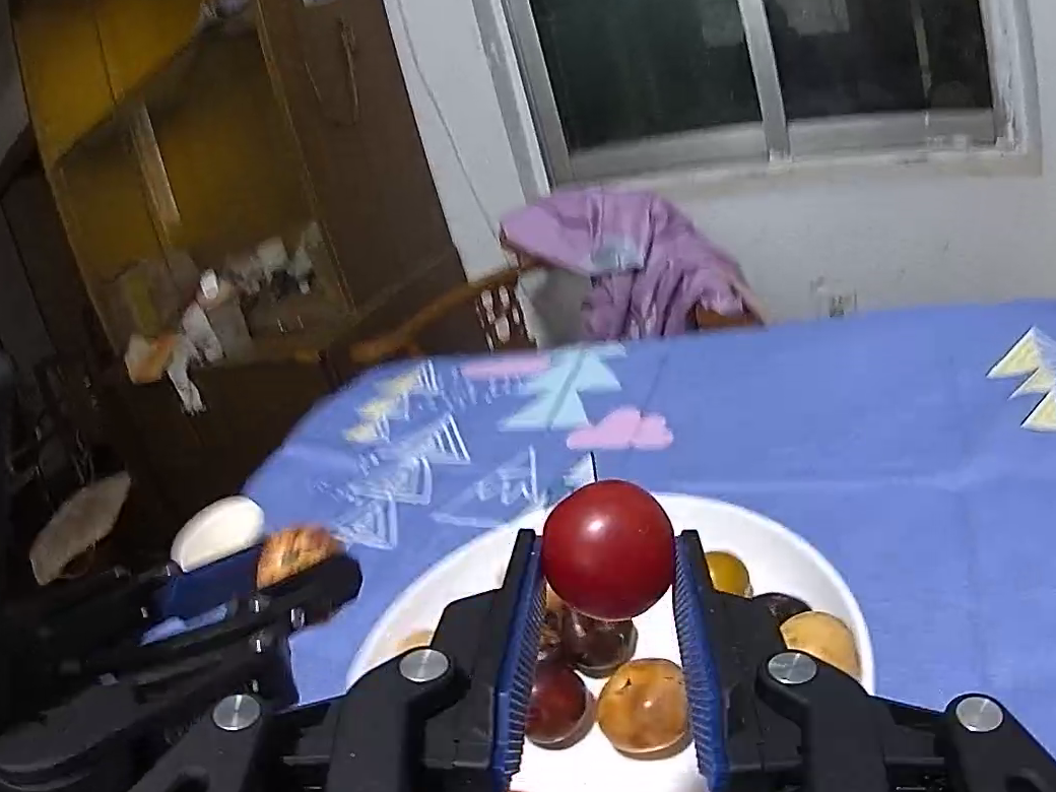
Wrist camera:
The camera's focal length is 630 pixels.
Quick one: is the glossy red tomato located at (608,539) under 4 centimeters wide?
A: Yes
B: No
A
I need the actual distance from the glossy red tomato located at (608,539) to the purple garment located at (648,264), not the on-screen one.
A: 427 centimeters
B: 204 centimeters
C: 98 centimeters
C
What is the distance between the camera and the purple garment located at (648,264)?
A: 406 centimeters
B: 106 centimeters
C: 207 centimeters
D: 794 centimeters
B
